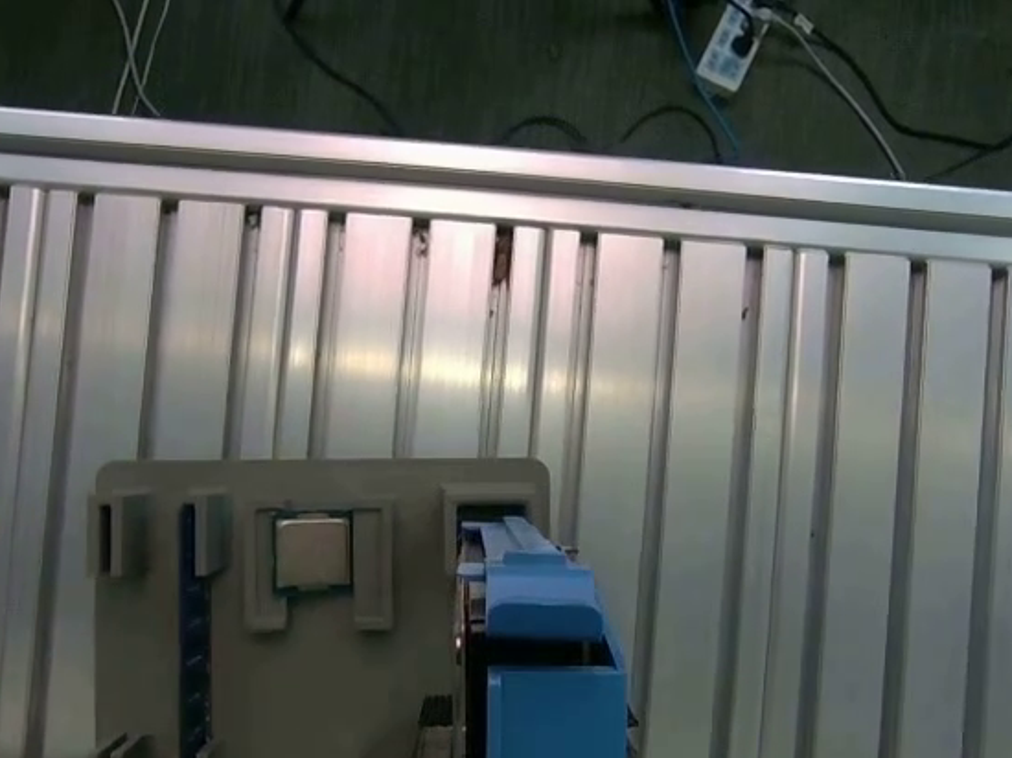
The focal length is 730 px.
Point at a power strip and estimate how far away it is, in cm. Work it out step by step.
Pixel: (724, 65)
Edge pixels: (712, 34), (755, 55)
Size in the image = sqrt((755 - 712)^2 + (55 - 34)^2) = 48 px
Real size: about 7.9 cm
Distance from the camera = focal length * real size / size in the image = 730 * 7.9 / 48 = 120.1 cm
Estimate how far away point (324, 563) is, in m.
0.324
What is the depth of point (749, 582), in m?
0.342
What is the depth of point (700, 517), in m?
0.343
